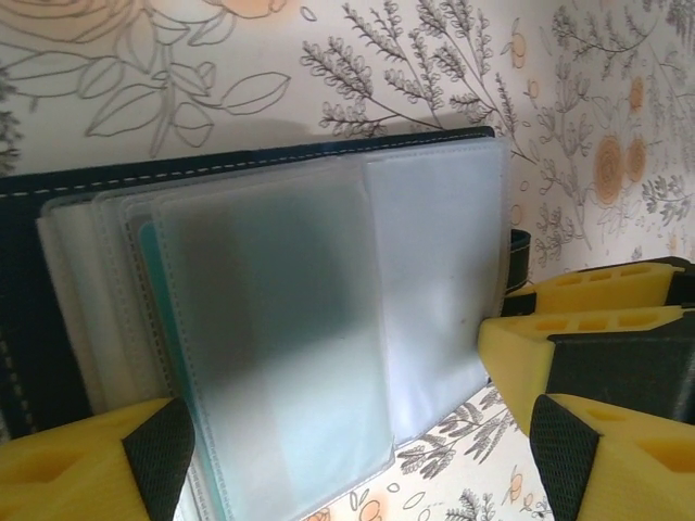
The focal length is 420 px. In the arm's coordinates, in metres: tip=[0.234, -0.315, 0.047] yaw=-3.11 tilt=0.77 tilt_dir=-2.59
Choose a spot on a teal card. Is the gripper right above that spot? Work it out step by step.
Teal card: pixel (166, 309)
Where the gripper would land: (301, 384)
Gap right in the image ≈ -0.033 m
Gap up in the image ≈ 0.025 m
Image right, in the arm's axes = (cos(yaw), sin(yaw)) = (cos(-3.11), sin(-3.11)) = (-1.000, -0.032)
Image up, in the arm's axes = (-sin(yaw), cos(yaw)) = (0.032, -1.000)
Move = gap right × image right + gap up × image up = -0.033 × (-1.000, -0.032) + 0.025 × (0.032, -1.000) = (0.034, -0.024) m
Goal = tip + move = (0.234, -0.315) + (0.034, -0.024) = (0.268, -0.339) m
Distance to move = √(0.034² + (-0.024)²) = 0.042 m
Lined up (within 0.02 m)? 0.042 ≥ 0.02, so no
